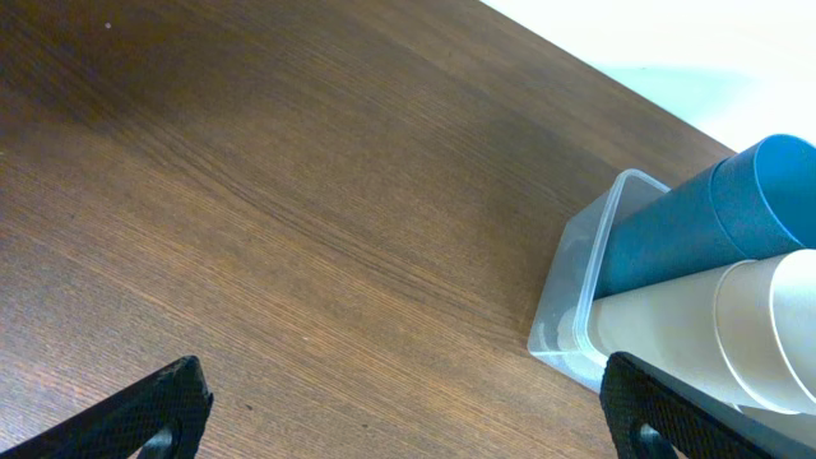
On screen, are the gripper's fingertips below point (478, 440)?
nope
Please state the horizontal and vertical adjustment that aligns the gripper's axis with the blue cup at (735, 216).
right 21.3 cm, then down 3.7 cm
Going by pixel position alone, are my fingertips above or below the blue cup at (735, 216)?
below
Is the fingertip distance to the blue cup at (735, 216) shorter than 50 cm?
yep
